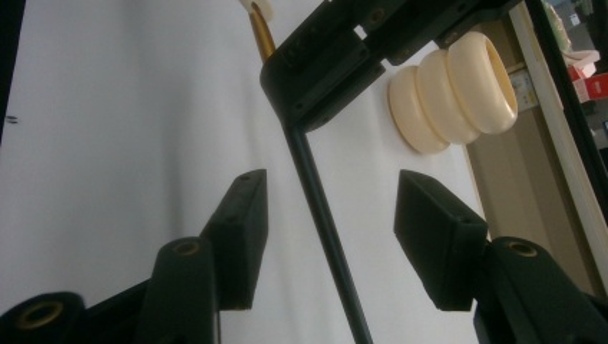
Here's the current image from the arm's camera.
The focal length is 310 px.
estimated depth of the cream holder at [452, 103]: 29 centimetres
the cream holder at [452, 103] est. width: 13 centimetres
